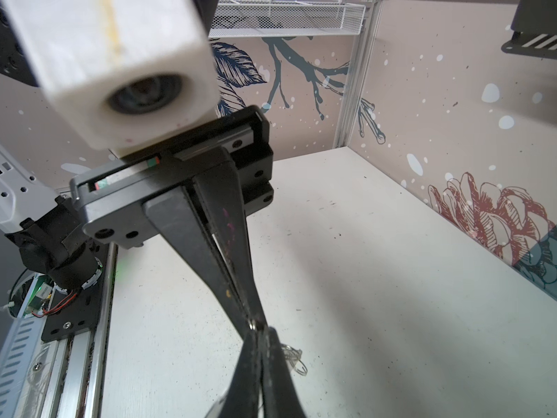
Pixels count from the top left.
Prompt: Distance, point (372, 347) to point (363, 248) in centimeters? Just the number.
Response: 18.4

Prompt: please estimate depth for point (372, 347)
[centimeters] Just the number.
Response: 35.7

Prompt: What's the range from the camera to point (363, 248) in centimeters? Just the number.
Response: 49.6

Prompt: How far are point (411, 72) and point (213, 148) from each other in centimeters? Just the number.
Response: 68.6

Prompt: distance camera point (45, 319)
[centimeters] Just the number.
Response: 34.4

